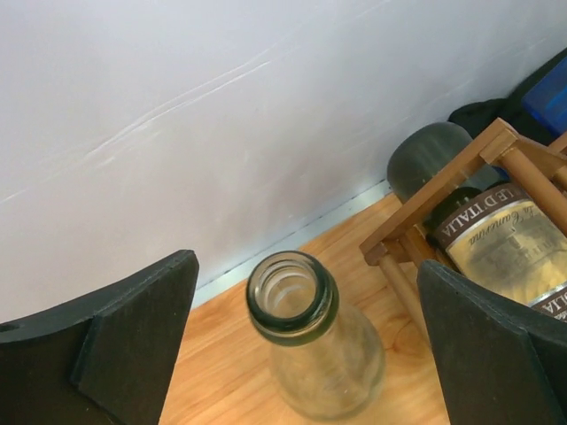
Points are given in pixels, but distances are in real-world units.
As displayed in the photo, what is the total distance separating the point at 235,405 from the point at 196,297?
0.129m

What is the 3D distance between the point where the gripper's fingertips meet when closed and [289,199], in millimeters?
278

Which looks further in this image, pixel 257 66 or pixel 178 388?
pixel 178 388

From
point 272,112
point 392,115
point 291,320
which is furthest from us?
point 392,115

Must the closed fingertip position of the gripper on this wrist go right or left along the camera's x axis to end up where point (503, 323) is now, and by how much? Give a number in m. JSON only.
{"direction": "right", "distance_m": 0.040}

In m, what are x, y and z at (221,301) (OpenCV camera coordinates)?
(-0.071, 0.102, 0.444)

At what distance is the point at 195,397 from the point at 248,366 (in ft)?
0.204

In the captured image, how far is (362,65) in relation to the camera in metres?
0.322

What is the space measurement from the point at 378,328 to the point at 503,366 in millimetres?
334

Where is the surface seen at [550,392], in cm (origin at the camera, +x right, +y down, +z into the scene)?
(4.7, 3.2, 6.4)

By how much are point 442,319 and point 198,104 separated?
8.54 inches

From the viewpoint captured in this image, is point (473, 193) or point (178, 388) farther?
point (178, 388)

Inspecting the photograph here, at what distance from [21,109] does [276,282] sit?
184 mm

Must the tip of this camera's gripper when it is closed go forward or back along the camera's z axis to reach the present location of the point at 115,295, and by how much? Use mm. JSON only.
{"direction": "back", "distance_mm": 47}

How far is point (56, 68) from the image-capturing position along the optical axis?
0.686ft

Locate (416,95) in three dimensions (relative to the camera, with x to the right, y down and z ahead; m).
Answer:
(0.141, -0.124, 0.395)

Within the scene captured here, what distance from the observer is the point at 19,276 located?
0.312m

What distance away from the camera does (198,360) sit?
416 millimetres

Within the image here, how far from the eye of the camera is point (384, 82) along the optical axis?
35.3 centimetres

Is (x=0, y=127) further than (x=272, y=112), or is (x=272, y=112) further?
(x=272, y=112)

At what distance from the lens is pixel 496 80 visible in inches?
17.63

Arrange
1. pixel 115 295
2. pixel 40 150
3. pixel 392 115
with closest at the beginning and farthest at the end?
pixel 115 295 < pixel 40 150 < pixel 392 115

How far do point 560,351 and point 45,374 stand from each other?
9.0cm

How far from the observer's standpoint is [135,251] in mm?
360

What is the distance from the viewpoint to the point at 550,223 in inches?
9.15

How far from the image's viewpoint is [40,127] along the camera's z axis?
0.751 ft

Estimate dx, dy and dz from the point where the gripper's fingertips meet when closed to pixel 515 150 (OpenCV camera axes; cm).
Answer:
(12.0, -5.5, 5.6)
